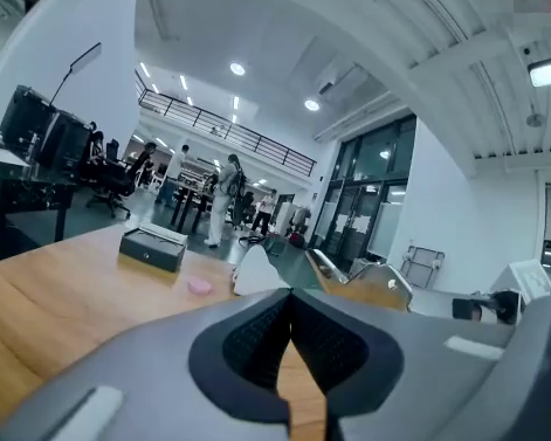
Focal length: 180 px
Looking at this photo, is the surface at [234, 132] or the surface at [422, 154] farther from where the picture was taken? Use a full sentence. Comparing the surface at [422, 154] and the surface at [234, 132], the more distant object is the surface at [234, 132].
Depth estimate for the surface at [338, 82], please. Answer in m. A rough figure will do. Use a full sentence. The image puts the surface at [338, 82] at a depth of 3.9 m.
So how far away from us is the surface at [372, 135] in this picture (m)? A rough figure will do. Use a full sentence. The z-distance from the camera to the surface at [372, 135] is 4.7 m.
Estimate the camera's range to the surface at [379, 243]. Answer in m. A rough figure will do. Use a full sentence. The surface at [379, 243] sits 3.6 m from the camera.
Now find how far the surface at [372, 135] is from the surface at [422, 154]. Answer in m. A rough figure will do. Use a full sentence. distance from the surface at [422, 154] to the surface at [372, 135] is roughly 2.6 m
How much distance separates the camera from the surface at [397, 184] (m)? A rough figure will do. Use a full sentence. By my estimate, the surface at [397, 184] is 3.5 m from the camera.
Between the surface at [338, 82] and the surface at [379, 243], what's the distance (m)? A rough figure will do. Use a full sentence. Between the surface at [338, 82] and the surface at [379, 243], the distance is 4.5 m.
